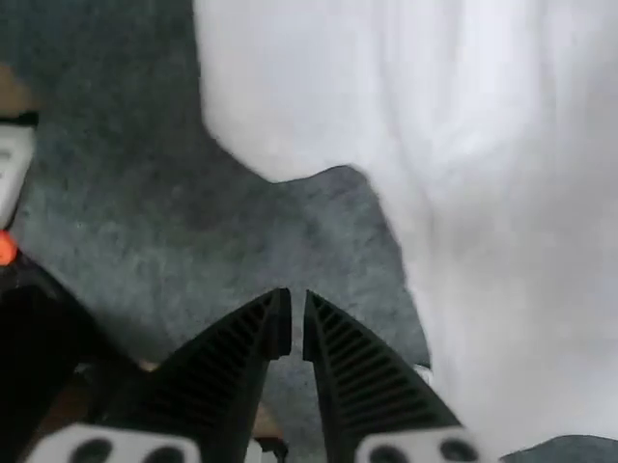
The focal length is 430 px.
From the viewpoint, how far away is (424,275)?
0.20 metres

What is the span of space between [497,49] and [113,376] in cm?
24.5

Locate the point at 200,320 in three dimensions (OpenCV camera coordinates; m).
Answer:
(-0.061, 0.046, 0.226)

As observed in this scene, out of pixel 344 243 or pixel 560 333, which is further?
pixel 560 333

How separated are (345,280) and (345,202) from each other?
0.04 metres

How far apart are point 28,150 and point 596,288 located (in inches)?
9.96

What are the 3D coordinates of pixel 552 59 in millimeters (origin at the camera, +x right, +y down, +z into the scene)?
(83, -62, 156)

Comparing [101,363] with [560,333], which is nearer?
[560,333]

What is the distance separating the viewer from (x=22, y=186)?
0.610ft

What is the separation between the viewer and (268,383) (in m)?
0.25

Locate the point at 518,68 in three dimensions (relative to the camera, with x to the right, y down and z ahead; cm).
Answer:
(7.2, -5.9, 15.8)

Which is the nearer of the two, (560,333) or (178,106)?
(178,106)

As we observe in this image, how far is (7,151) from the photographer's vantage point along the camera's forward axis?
167 mm

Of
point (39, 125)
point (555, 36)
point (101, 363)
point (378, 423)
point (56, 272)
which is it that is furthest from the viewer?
point (101, 363)

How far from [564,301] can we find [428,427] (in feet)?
0.52

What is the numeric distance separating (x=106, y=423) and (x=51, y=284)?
0.541 ft

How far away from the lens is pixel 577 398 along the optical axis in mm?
242

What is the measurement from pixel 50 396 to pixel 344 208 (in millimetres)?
164

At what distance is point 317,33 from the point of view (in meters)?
0.15

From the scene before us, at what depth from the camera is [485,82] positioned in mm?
161

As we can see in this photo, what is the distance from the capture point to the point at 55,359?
0.21 meters

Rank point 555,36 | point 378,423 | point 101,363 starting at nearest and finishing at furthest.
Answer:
point 378,423 < point 555,36 < point 101,363

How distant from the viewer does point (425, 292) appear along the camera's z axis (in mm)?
210
